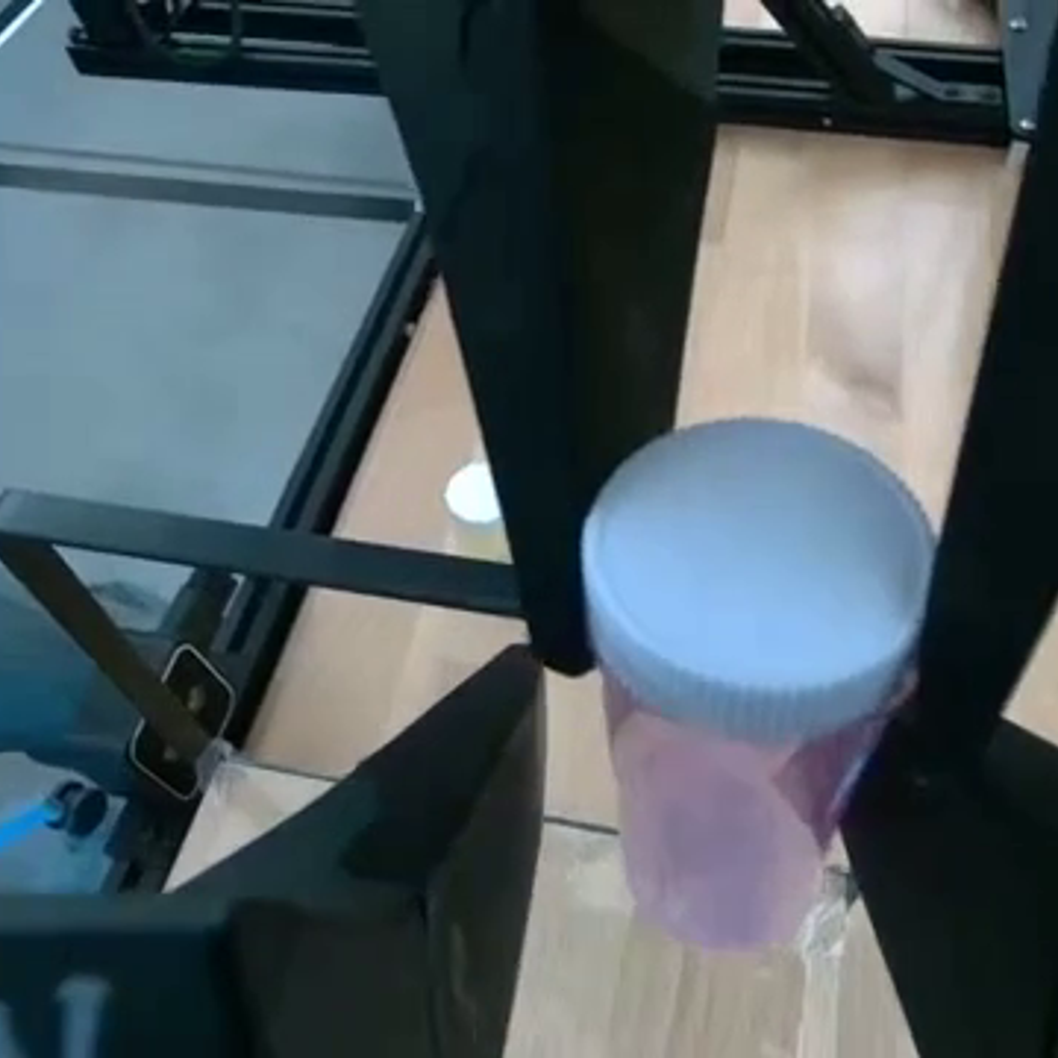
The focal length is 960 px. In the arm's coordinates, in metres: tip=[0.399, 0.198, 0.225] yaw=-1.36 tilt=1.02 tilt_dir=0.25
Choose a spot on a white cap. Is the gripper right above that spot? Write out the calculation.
White cap: at (747, 636)
Going straight down, the gripper lands at: (699, 685)
Gap right in the picture ≈ 0.001 m
Gap up in the picture ≈ -0.018 m, after correcting for the viewing angle (in raw pixels, the point is above the landing spot)
Picture right, in the arm's axes = (cos(yaw), sin(yaw)) = (cos(-1.36), sin(-1.36)) = (0.209, -0.978)
Picture up, in the arm's axes = (-sin(yaw), cos(yaw)) = (0.978, 0.209)
Move = gap right × picture right + gap up × picture up = 0.001 × (0.209, -0.978) + (-0.018) × (0.978, 0.209) = (-0.017, -0.005) m
Goal = tip + move = (0.399, 0.198) + (-0.017, -0.005) = (0.382, 0.193) m
Distance to move = √((-0.017)² + (-0.005)²) = 0.018 m
Lined up (within 0.02 m)? 0.018 < 0.02, so yes
